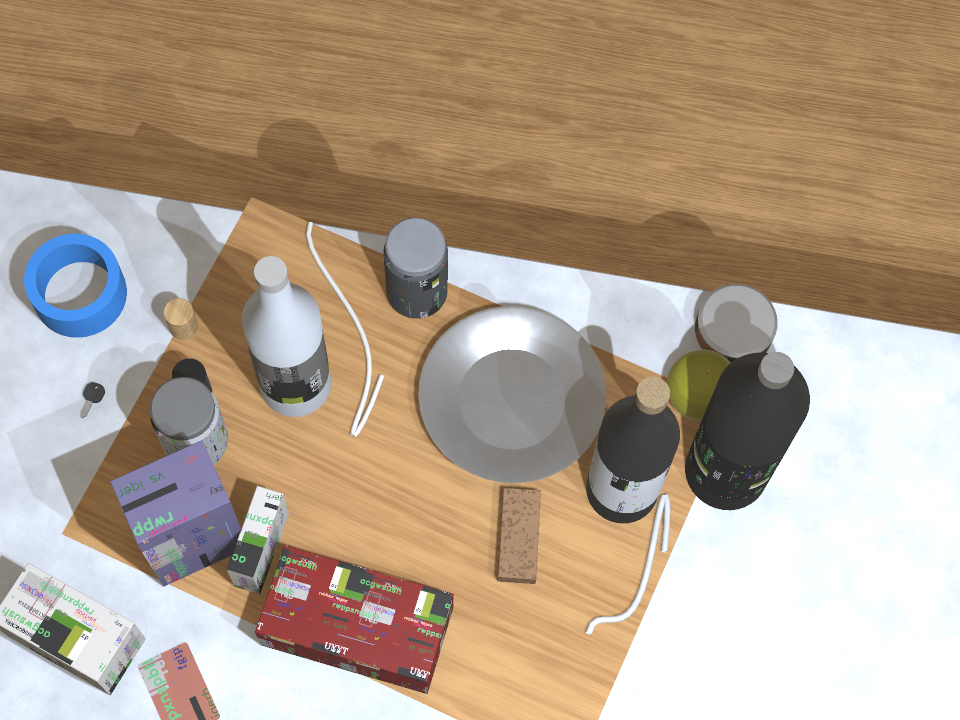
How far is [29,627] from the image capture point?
1.766 metres

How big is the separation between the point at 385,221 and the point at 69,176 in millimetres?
472

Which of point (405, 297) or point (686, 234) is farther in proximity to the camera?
point (686, 234)

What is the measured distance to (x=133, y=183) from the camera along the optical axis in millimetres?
2687

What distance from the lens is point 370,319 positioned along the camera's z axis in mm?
1969

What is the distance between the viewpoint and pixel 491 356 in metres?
1.952

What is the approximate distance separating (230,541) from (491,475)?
276 millimetres

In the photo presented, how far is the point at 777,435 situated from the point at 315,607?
0.482m

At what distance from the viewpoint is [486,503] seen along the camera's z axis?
189.9cm

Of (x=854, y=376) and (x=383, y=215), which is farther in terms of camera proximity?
(x=383, y=215)

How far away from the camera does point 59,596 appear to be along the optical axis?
1.778 m

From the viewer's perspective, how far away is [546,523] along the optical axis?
6.210 feet

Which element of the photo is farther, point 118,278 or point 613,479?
point 118,278

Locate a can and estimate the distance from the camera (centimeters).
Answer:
[736,321], 193.9 centimeters

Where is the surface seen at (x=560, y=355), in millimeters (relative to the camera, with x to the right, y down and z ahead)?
(86, -5, 1948)

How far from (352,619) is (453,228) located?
994mm

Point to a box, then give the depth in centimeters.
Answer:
(519, 536), 186.6 centimeters

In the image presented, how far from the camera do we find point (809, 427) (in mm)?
1936

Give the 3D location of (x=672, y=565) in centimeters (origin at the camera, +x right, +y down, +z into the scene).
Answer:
(19.9, 21.2, 188.0)
